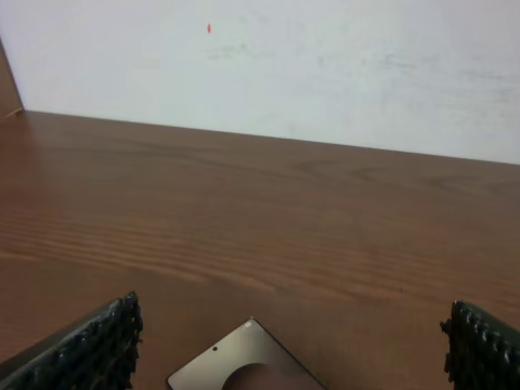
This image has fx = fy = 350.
Question: The phone: offset from the fingertips, in the hand frame?
Options: right 38 mm, up 144 mm, forward 100 mm | left 38 mm, up 144 mm, forward 100 mm | left 38 mm, down 144 mm, forward 100 mm | right 38 mm, down 144 mm, forward 100 mm
Answer: left 38 mm, down 144 mm, forward 100 mm

